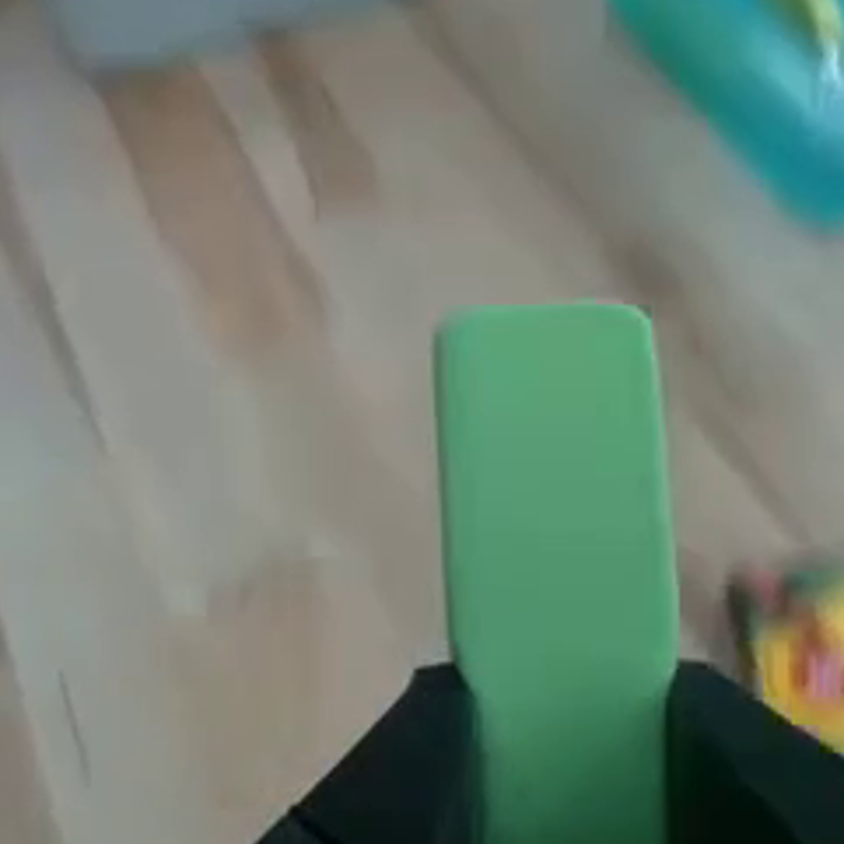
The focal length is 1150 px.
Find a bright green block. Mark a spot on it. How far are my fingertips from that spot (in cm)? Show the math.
Where the fingertips would meet: pixel (585, 730), depth: about 10.9 cm
Bright green block: pixel (548, 390), depth: about 10.7 cm
Forward = object depth - fingertip depth = 10.7 - 10.9 = -0.2 cm
Right of the fingertips: about -0.4 cm
Down from the fingertips: about -3.2 cm
Straight-line distance = sqrt(forward^2 + right^2 + down^2) = sqrt((-0.2)^2 + (-0.4)^2 + (-3.2)^2) = 3.2 cm
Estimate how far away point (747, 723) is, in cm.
9.4
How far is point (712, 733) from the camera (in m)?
0.09
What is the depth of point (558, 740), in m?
0.10
